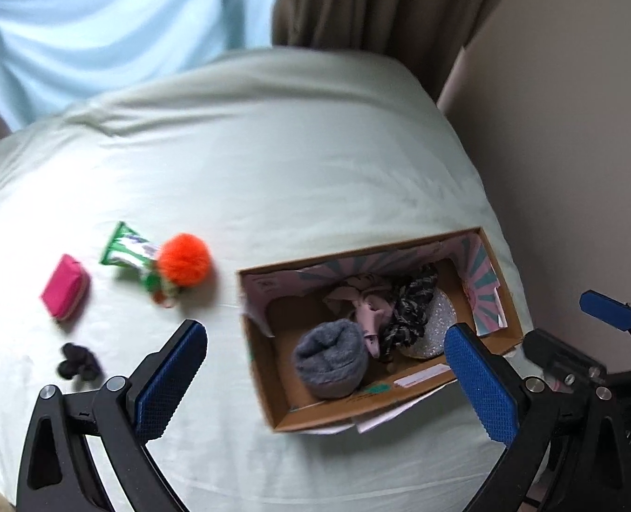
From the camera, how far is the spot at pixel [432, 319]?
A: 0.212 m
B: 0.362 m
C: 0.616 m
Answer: B: 0.362 m
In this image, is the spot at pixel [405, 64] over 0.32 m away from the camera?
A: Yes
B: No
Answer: A: Yes
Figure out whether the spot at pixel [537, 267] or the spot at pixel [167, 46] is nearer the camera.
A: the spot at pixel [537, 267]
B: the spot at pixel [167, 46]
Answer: A: the spot at pixel [537, 267]
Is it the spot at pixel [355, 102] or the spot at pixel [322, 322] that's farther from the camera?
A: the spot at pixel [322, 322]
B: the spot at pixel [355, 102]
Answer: B: the spot at pixel [355, 102]
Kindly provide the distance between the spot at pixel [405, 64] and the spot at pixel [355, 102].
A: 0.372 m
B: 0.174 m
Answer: A: 0.372 m
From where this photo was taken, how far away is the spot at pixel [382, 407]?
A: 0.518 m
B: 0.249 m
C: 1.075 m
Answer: B: 0.249 m
